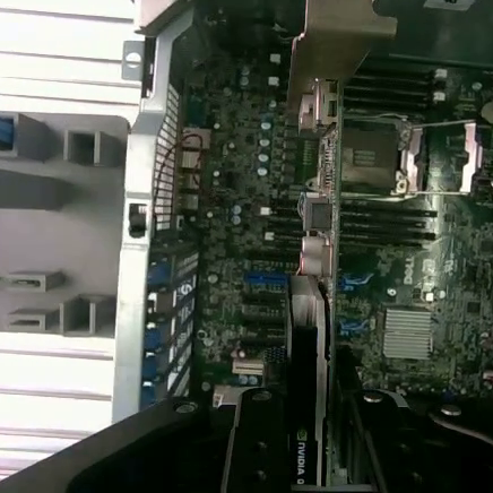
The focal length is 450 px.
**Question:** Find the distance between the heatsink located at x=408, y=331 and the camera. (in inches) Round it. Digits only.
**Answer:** 16

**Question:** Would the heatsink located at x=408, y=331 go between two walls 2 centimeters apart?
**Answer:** no

